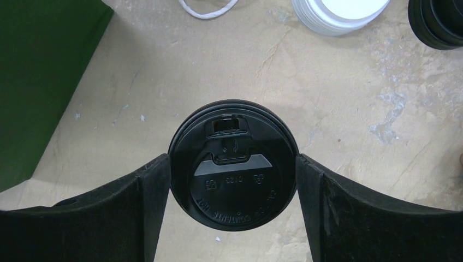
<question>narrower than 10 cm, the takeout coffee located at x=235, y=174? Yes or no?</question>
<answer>Yes</answer>
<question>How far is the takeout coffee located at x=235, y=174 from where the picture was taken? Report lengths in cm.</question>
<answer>About 14.8 cm</answer>
